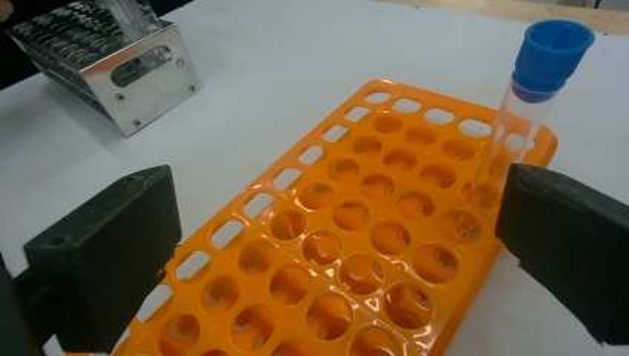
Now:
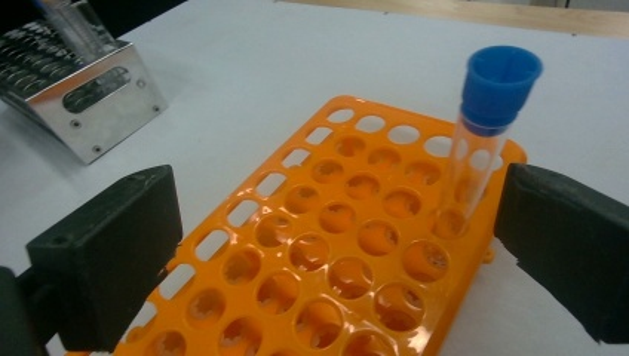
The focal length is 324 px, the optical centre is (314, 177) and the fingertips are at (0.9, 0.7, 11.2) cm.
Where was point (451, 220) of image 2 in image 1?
[483, 194]
